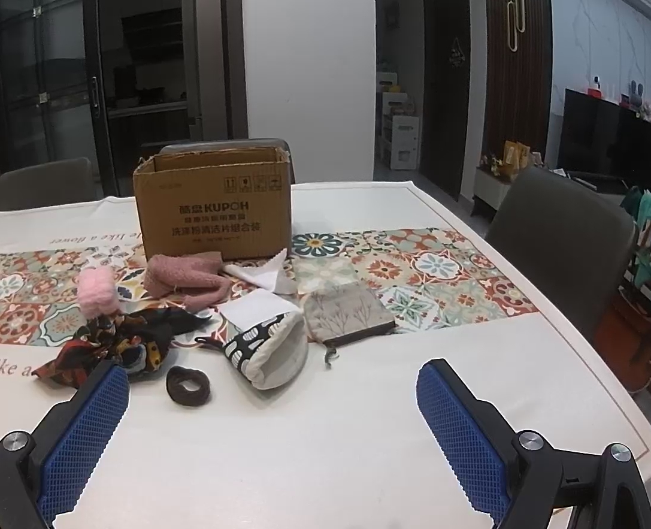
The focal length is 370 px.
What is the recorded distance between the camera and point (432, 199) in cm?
84.2

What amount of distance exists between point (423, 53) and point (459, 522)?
393.3 cm

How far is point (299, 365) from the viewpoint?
1.201ft

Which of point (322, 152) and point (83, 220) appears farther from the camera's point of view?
point (322, 152)

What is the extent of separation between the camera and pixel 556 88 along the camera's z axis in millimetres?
2347

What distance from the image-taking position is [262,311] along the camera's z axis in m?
0.449

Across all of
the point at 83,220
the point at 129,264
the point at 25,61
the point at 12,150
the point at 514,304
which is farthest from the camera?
the point at 12,150

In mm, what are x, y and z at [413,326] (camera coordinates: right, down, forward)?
(109, 75, 442)

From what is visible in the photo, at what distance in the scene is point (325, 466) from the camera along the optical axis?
275mm

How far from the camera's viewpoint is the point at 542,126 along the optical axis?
2.491 metres

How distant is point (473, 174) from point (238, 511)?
2.953 metres

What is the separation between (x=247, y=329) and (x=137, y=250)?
1.018ft

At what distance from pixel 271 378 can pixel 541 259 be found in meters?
0.578

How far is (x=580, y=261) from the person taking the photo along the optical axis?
0.557m

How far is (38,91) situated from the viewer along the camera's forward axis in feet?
4.384

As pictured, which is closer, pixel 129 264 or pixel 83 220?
pixel 129 264

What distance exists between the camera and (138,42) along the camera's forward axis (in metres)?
2.885

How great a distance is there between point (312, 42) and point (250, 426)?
1.573 meters

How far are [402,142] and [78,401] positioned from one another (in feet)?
12.988

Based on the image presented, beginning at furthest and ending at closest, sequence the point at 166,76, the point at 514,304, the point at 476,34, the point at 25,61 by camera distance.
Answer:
the point at 166,76
the point at 476,34
the point at 25,61
the point at 514,304

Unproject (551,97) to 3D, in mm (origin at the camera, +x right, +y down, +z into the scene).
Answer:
(1909, -1320, 2387)

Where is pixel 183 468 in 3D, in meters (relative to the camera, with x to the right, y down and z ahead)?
(-0.112, 0.173, 0.258)

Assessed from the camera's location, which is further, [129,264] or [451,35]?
[451,35]
